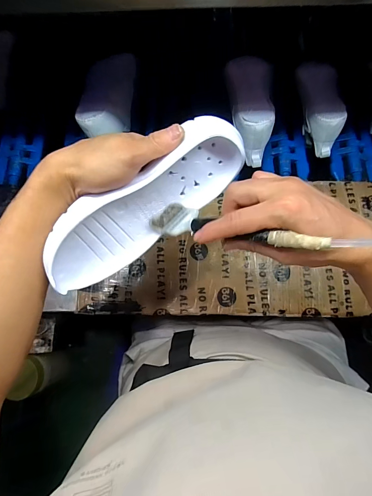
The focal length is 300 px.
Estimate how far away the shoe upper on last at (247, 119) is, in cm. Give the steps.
Edge pixels: (246, 57), (257, 168)
Physical size: about 21.1 cm
Apparent size = sqrt((257 - 246)^2 + (168 - 57)^2) = 112 px
Distance from the camera = focal length * physical size / apparent size = 300 * 21.1 / 112 = 56.5 cm
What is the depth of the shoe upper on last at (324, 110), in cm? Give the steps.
Edge pixels: (309, 62), (329, 156)
Physical size: about 19.0 cm
Apparent size = sqrt((329 - 309)^2 + (156 - 62)^2) = 96 px
Distance from the camera = focal length * physical size / apparent size = 300 * 19.0 / 96 = 59.4 cm
